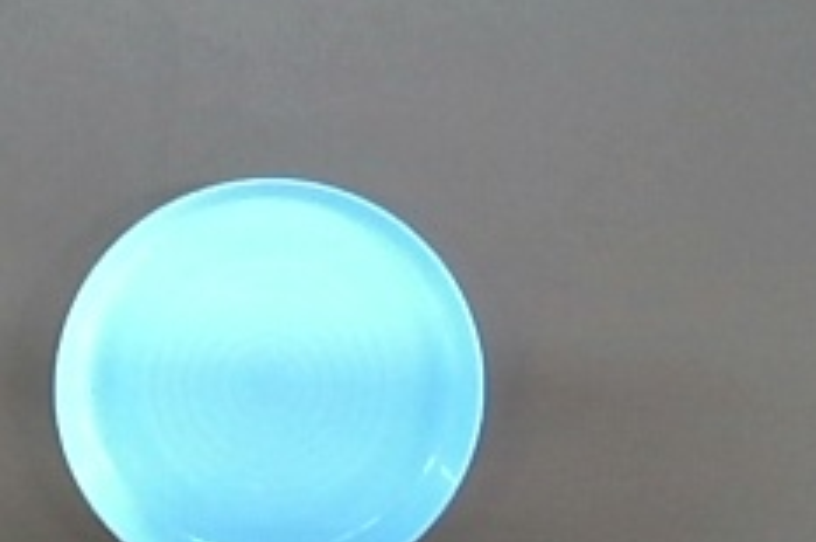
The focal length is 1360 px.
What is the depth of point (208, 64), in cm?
57.5
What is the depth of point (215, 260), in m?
0.59
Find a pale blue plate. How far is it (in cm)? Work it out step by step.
Position in the image: (267, 368)
Endpoints: (57, 388), (481, 388)
Apparent size = 481 - 57 = 424 px
Actual size ≈ 18.3 cm
Depth = focal length × actual size / apparent size = 1360 × 18.3 / 424 = 58.7 cm
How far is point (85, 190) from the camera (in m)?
0.58
